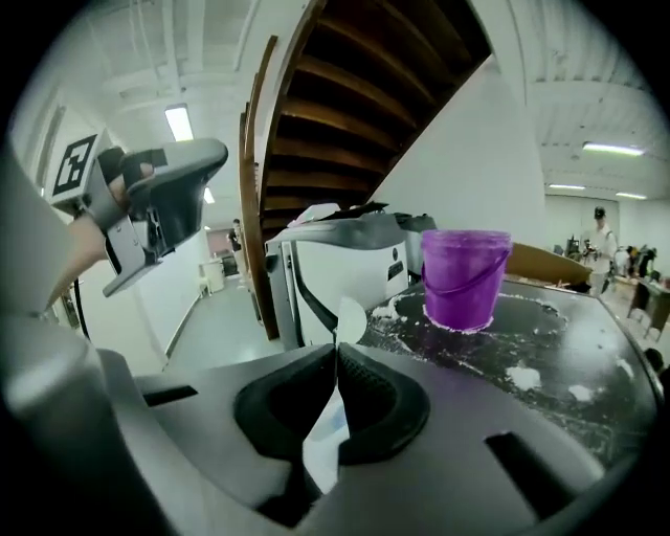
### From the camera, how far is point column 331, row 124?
The distance from the camera to point column 331, row 124 comes out to 86.0 centimeters.

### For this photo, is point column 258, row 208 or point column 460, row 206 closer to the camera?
In this photo, of point column 258, row 208 and point column 460, row 206, the one closer to the camera is point column 460, row 206.

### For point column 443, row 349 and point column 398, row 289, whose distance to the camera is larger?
In this photo, of point column 443, row 349 and point column 398, row 289, the more distant one is point column 398, row 289.

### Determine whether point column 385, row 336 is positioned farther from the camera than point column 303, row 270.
No

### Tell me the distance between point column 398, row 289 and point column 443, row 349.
The straight-line distance between point column 398, row 289 and point column 443, row 349 is 45.9 centimeters.

